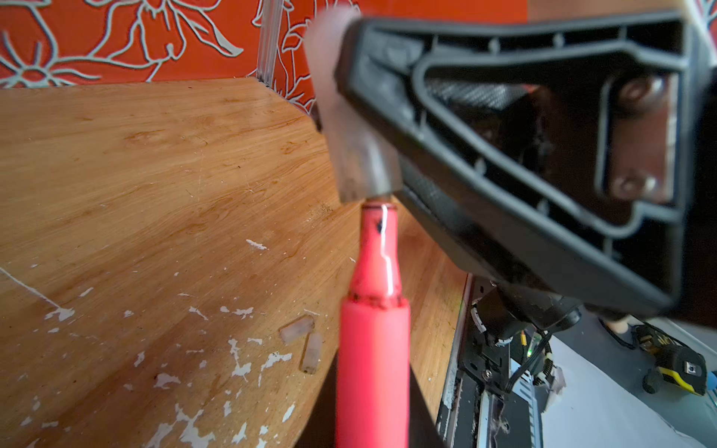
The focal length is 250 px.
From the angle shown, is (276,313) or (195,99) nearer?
(276,313)

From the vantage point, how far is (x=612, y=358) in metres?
0.466

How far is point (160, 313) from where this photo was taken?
0.812 ft

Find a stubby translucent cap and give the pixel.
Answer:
(351, 127)

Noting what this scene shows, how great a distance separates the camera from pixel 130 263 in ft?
0.880

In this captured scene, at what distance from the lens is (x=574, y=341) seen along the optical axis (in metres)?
0.459

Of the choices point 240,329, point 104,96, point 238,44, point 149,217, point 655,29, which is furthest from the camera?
point 238,44

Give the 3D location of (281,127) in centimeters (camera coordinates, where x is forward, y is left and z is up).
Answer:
(57.4, 19.1, 18.7)

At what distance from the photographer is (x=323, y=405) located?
0.216 ft

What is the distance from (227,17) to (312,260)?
1.980ft

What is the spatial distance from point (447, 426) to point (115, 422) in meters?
0.304

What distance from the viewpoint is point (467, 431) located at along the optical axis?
0.941 feet

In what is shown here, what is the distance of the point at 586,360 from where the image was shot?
0.437 metres

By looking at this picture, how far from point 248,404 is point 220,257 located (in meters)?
0.156

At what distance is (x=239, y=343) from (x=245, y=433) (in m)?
0.071

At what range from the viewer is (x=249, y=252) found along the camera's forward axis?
0.330 m

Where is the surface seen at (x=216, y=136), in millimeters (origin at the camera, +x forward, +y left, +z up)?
(466, 274, 138)

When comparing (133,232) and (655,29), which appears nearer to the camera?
(655,29)
